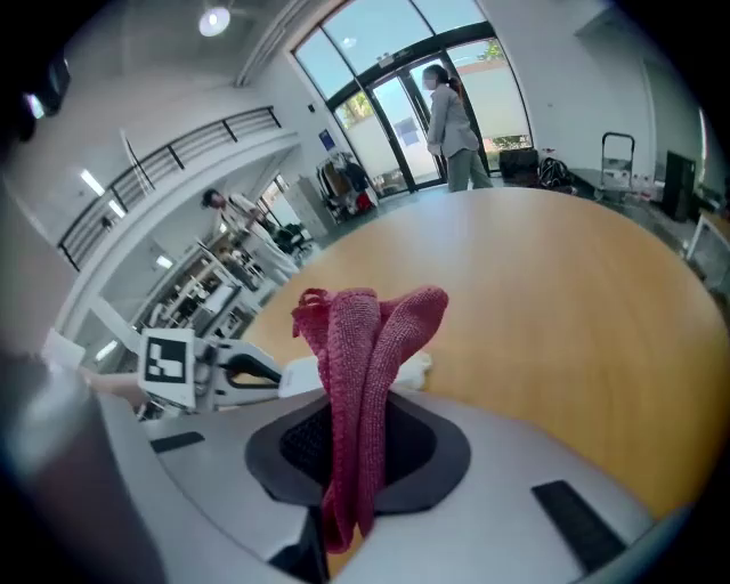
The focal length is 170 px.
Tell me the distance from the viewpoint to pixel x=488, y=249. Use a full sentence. In camera coordinates, pixel x=488, y=249 has a depth of 0.24 m.
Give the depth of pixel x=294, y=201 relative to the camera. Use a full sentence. Pixel x=294, y=201 appears at a camera distance of 3.83 m.
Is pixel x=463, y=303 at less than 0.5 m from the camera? Yes
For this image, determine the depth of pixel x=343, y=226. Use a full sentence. The distance between the camera and pixel x=343, y=226 comes out to 3.88 m.
